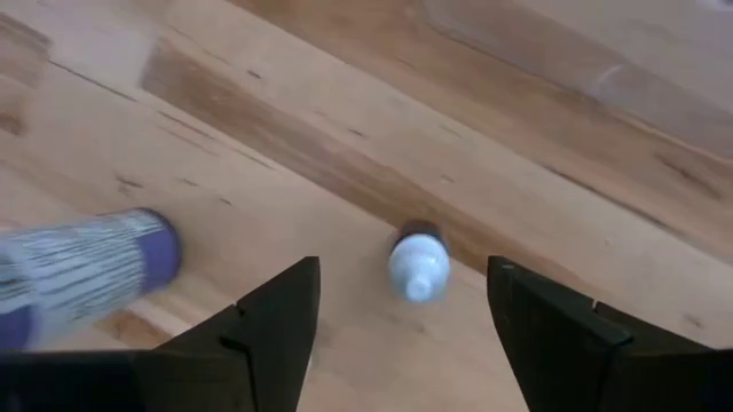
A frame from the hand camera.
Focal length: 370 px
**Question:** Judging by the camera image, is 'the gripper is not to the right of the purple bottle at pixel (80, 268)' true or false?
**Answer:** false

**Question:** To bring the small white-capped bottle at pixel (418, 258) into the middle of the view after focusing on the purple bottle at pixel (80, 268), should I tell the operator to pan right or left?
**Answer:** right

